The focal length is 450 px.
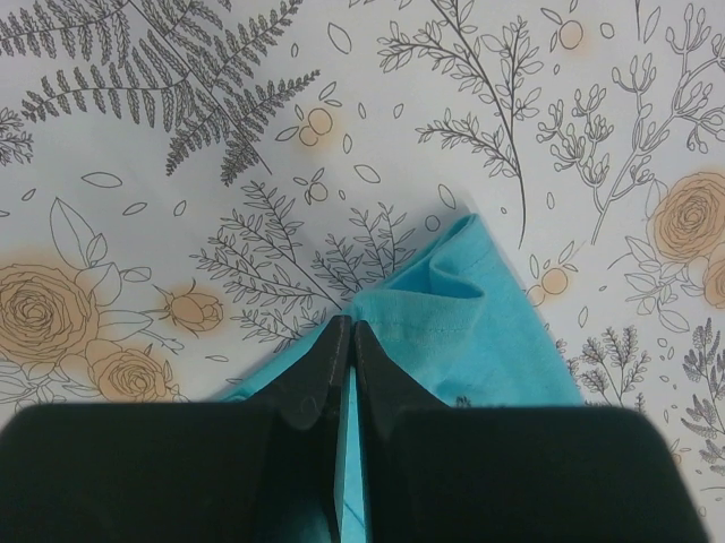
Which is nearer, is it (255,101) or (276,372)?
(255,101)

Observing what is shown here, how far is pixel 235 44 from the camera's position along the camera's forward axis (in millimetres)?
141

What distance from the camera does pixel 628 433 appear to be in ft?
0.10

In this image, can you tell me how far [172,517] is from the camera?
1.13 inches

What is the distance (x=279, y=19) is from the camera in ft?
0.46

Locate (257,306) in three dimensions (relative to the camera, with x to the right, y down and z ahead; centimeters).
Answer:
(-3.7, 1.2, 17.2)

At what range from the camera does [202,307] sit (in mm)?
169

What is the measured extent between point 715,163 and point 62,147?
0.25 metres

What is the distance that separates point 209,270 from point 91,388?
6.9 cm

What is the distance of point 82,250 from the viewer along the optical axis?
0.16 m

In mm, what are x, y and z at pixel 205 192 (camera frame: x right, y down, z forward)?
(-52, -29, 155)

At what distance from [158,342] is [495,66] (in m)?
0.16

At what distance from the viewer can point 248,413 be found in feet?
0.11

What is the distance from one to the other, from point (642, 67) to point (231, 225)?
6.39 inches

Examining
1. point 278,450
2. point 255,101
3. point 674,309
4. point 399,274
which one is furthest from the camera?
point 674,309

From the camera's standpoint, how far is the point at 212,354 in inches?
6.94

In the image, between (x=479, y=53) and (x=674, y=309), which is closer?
(x=479, y=53)

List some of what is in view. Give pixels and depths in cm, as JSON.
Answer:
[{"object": "teal t-shirt", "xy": [453, 328], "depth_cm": 17.4}]
